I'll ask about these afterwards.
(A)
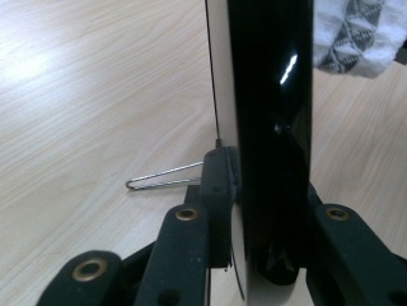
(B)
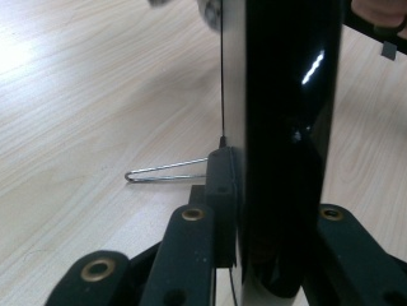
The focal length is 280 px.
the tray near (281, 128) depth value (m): 0.051
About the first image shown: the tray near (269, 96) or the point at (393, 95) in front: tray near (269, 96)
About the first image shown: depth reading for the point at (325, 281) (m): 0.067
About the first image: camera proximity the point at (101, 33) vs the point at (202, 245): point at (202, 245)
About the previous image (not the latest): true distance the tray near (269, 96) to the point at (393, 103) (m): 0.342
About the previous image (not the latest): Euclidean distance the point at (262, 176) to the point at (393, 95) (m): 0.355
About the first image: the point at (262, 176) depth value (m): 0.060
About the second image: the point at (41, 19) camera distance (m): 0.310
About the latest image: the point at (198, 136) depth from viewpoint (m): 0.245
